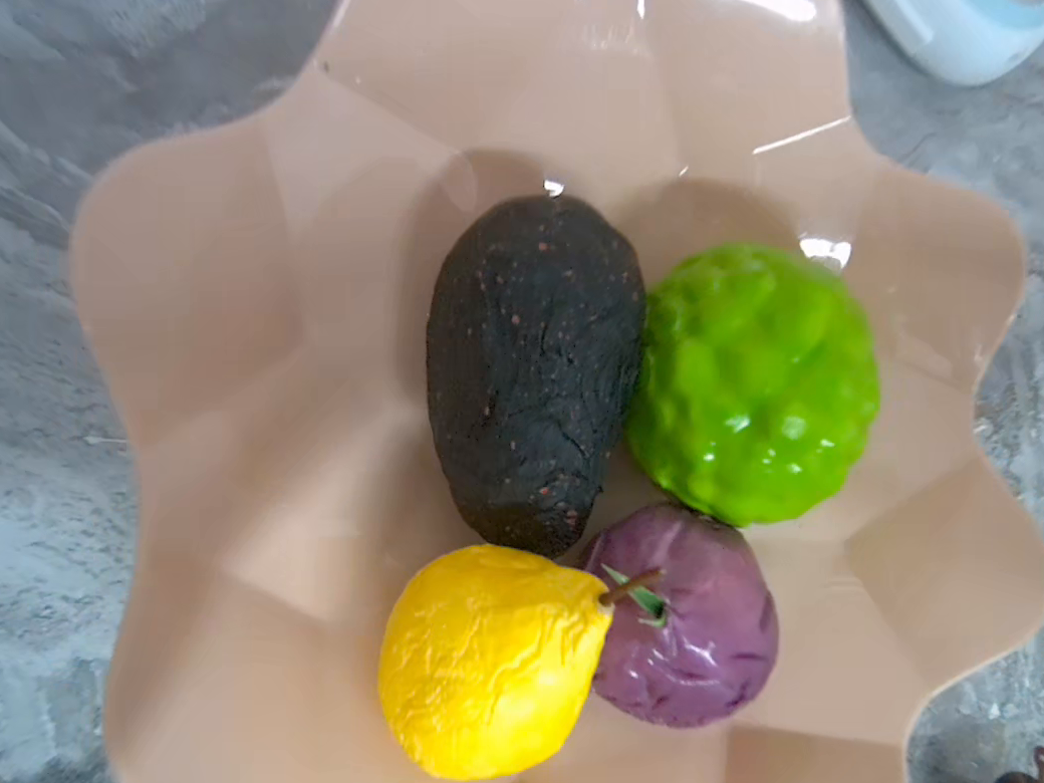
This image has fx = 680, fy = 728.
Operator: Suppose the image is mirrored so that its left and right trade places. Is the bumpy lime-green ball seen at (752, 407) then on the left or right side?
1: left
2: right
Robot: 1
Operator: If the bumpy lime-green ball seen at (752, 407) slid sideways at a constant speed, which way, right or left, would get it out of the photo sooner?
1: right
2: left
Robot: 1
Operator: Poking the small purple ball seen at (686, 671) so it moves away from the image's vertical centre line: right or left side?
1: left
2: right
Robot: 1
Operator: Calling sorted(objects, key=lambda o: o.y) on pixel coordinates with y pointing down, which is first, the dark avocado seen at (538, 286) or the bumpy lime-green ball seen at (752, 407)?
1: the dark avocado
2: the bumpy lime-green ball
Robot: 1
